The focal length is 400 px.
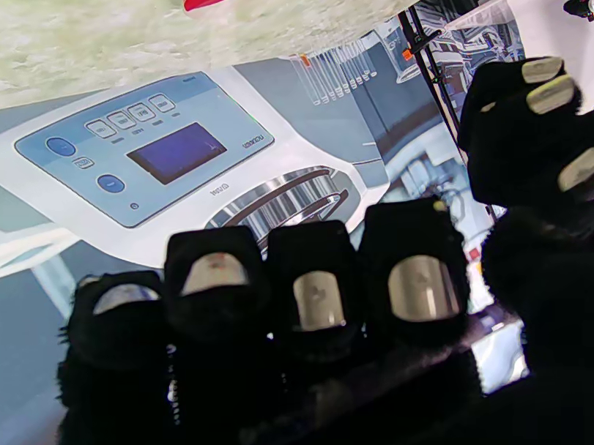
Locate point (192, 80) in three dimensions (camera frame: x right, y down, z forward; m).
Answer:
(-0.170, -0.234, 0.663)

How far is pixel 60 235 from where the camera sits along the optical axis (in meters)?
0.485

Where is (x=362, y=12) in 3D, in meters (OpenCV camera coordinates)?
(0.119, -0.377, 0.698)

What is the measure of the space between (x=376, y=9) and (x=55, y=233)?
2.079 ft

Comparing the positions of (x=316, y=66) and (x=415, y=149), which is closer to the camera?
(x=316, y=66)

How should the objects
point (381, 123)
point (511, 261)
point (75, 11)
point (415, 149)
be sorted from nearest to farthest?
1. point (511, 261)
2. point (75, 11)
3. point (381, 123)
4. point (415, 149)

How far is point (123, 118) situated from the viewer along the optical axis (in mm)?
570

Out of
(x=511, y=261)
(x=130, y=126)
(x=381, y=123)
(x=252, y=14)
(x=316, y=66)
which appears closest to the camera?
(x=511, y=261)

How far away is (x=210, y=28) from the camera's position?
470 mm

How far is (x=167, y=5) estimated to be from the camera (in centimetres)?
36.8

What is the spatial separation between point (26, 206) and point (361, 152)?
2.173ft

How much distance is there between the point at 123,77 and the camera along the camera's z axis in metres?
0.497

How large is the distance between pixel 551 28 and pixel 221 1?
9.529ft

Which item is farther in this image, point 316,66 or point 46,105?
point 316,66

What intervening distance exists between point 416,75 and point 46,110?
0.979 metres

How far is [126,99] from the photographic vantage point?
580 mm

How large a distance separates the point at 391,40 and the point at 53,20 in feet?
3.161

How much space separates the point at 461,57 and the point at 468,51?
0.458ft

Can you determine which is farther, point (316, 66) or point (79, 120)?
point (316, 66)

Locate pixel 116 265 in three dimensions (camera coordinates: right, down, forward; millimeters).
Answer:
(-222, 53, 513)

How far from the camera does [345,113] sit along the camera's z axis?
0.930 metres

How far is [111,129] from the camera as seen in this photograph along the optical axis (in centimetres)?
55.5

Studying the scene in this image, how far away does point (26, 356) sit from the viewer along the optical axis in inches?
17.19
